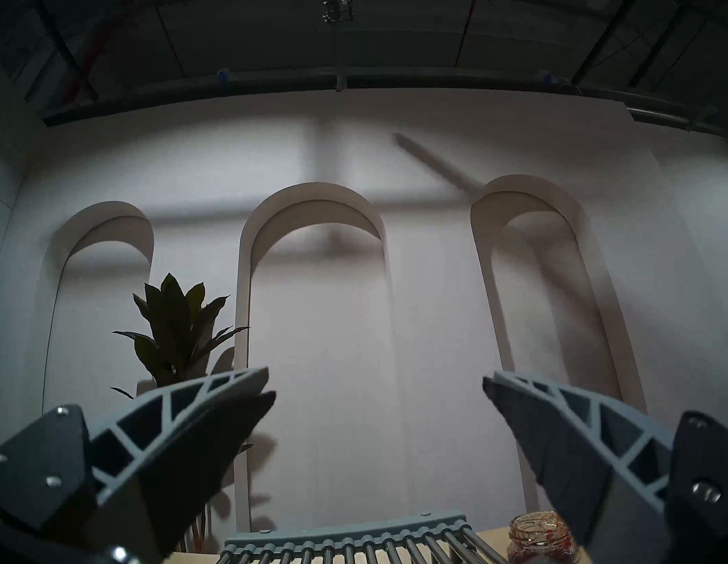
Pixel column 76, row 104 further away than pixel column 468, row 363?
yep
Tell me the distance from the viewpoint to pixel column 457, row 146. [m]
2.05m, roughly.
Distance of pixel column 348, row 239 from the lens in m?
Around 2.01m.
